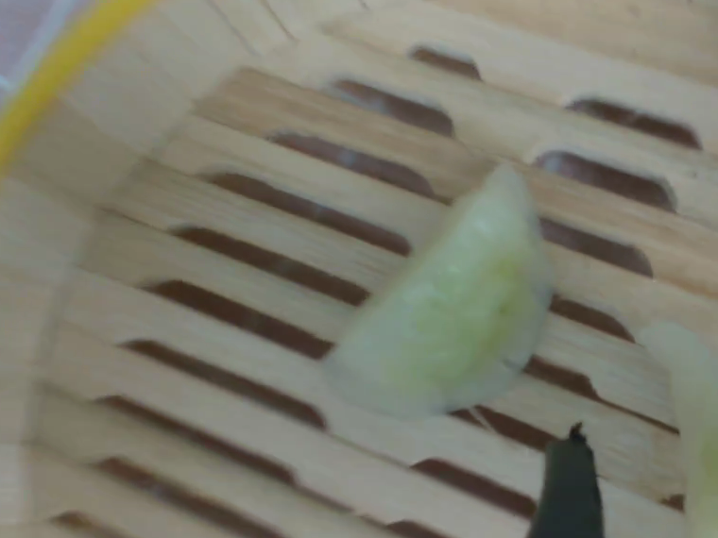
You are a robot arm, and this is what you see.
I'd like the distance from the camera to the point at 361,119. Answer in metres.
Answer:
About 0.197 m
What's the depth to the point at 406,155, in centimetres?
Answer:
About 19.3 cm
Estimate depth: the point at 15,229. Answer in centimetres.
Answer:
About 18.2 cm
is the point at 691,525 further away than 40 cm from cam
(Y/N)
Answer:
N
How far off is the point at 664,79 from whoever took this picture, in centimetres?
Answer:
About 17.8 cm
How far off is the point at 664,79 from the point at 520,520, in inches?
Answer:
About 3.8 in
